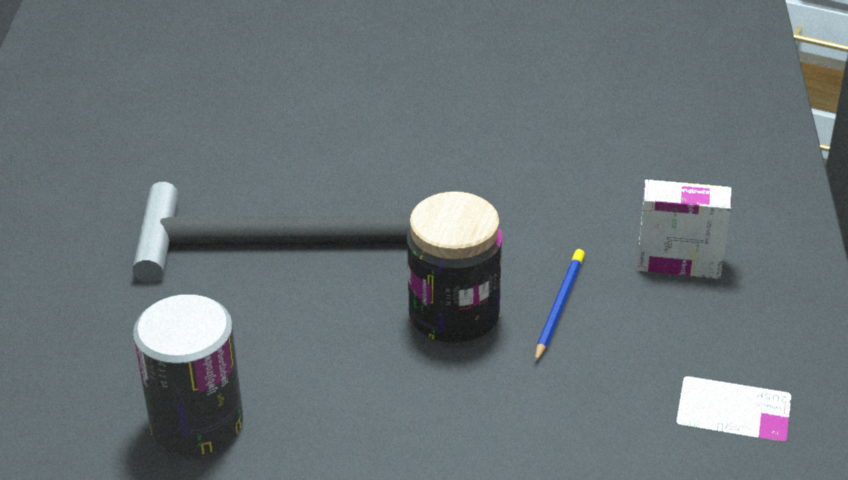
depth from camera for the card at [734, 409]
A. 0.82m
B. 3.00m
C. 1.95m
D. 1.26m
D.
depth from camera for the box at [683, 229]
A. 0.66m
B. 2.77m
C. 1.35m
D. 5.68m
C.
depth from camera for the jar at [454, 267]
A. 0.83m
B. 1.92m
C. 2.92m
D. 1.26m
D.
